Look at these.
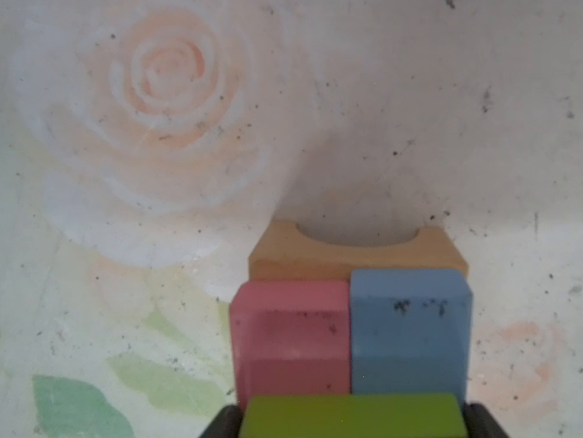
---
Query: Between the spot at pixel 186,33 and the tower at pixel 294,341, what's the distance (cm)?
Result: 9.0cm
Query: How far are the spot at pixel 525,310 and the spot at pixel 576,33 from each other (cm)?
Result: 8.7cm
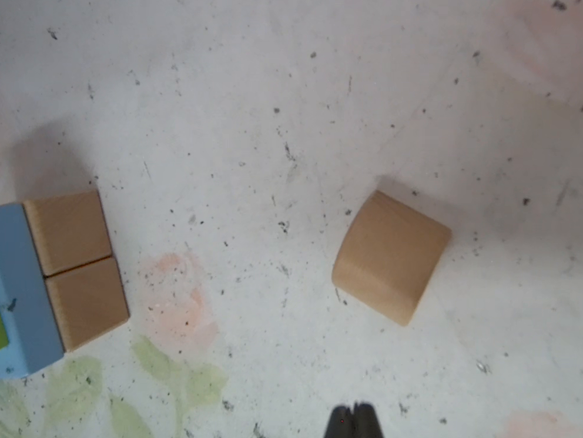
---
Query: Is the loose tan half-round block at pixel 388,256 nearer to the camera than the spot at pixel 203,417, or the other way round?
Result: The loose tan half-round block at pixel 388,256
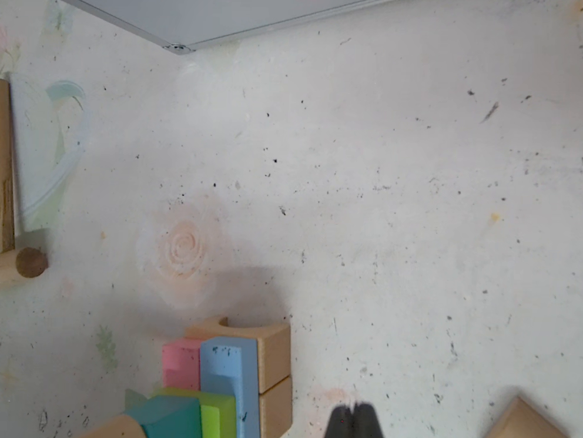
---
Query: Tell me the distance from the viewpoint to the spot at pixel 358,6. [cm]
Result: 21.9cm
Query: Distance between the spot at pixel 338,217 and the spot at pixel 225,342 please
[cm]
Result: 9.0cm
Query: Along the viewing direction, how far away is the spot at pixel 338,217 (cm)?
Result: 23.5cm
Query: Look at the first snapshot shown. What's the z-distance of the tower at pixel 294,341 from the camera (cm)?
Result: 9.6cm
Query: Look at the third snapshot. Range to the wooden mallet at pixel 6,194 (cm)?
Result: 39.8cm
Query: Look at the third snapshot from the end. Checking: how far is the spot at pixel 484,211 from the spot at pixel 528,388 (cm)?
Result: 6.9cm
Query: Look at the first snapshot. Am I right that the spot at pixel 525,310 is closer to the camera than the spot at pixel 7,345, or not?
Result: Yes
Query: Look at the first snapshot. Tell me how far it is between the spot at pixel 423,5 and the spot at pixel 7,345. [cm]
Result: 18.2cm
